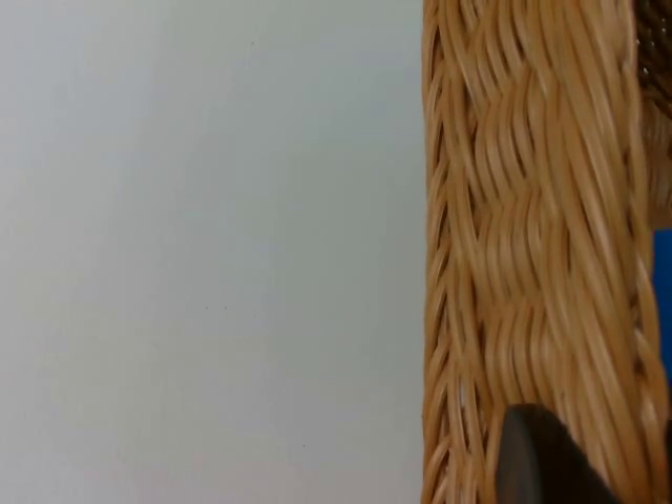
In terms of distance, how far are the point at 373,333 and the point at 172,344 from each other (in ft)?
0.256

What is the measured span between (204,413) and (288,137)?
111mm

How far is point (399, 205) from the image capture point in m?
0.271

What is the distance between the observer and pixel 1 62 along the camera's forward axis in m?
0.225

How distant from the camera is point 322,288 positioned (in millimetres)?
253

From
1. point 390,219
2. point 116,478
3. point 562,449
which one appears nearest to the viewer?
point 562,449

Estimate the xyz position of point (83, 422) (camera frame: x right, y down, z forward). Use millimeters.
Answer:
(-85, 53, 216)

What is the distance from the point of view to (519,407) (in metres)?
0.113

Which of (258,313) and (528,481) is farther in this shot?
(258,313)

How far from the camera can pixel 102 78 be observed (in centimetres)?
23.6

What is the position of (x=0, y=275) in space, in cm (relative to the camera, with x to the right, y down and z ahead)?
(-11.2, 0.4, 21.4)

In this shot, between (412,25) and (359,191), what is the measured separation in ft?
0.271

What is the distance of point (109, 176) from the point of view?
232 mm

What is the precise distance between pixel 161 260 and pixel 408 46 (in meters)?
0.144

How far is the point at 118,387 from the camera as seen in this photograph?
221 millimetres

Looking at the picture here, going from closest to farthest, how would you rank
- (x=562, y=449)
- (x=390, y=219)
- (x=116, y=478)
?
1. (x=562, y=449)
2. (x=116, y=478)
3. (x=390, y=219)

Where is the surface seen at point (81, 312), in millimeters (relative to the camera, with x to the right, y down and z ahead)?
(-88, 17, 221)

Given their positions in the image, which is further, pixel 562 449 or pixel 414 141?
pixel 414 141

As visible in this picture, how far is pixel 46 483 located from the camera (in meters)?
0.209

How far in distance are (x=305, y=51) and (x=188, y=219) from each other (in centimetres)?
8.7

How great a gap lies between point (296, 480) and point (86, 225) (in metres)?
0.118

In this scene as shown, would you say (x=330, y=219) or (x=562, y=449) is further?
(x=330, y=219)

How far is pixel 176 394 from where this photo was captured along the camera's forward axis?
22.8cm
